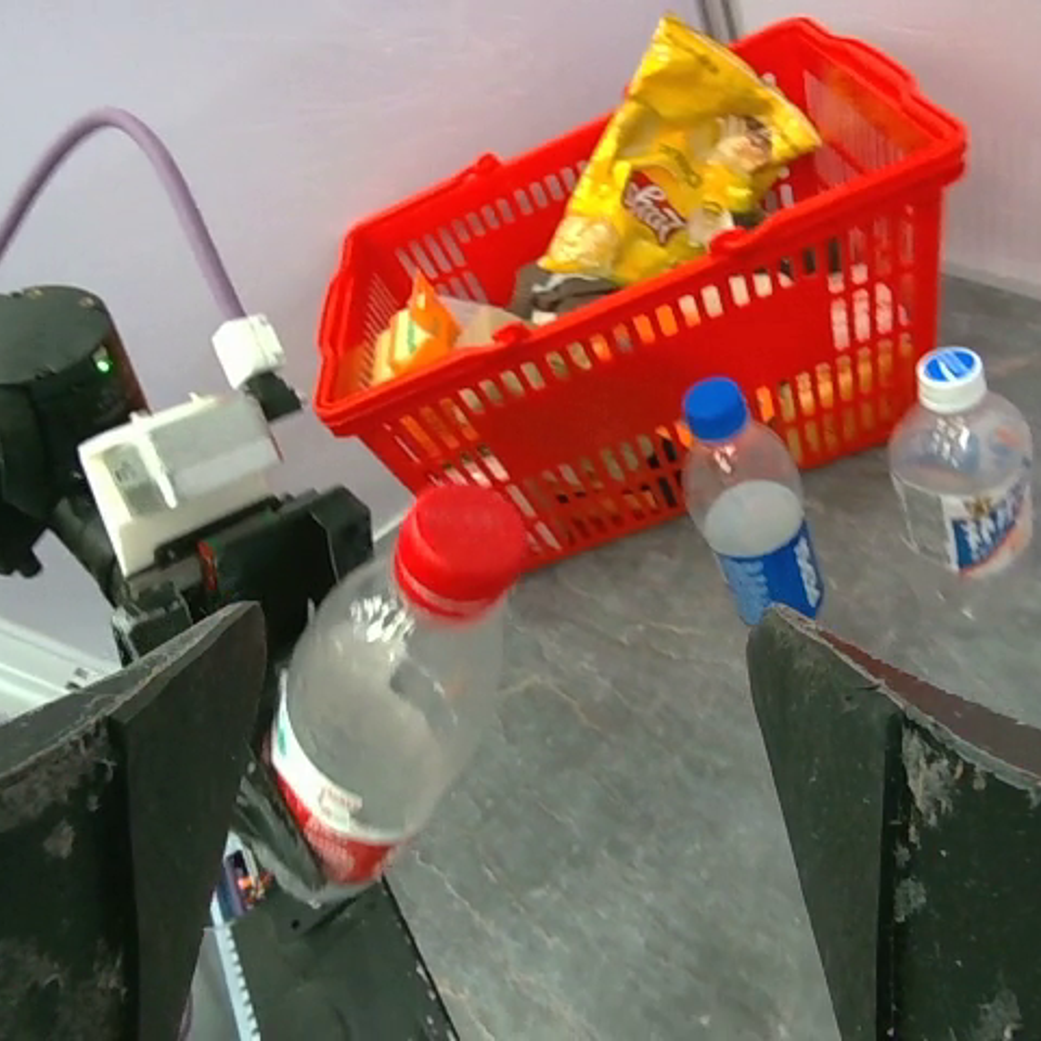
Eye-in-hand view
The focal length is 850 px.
<question>Switching sharp focus from the blue-labelled bottle at (744,499) to the red-labelled bottle at (393,677), should the focus distance move nearer or farther?</question>
<answer>nearer</answer>
<question>Suppose a light puff of air blows the blue cap at (716,406) slightly toward the camera's left. Do the blue cap at (716,406) and the red cap at (460,551) end up closer together or further apart?</question>
<answer>closer together</answer>
<question>If the photo is flipped horizontally, on which side of the blue-labelled bottle at (744,499) would the red-labelled bottle at (393,677) appear: right or left?</question>
<answer>right</answer>
<question>If each had a box made to fit it snugly and you swapped their boxes, which would not fit in its new box, the blue cap at (716,406) or the red-labelled bottle at (393,677)?</question>
<answer>the red-labelled bottle</answer>
<question>If the photo is trimmed a little at a time from the bottom, which of the blue-labelled bottle at (744,499) or the red-labelled bottle at (393,677) gets cut off first?</question>
<answer>the red-labelled bottle</answer>
<question>If the red-labelled bottle at (393,677) and the red cap at (460,551) were moved into a crowded drawer, which would need the smaller clear patch, the red-labelled bottle at (393,677) or the red cap at (460,551)?</question>
<answer>the red cap</answer>
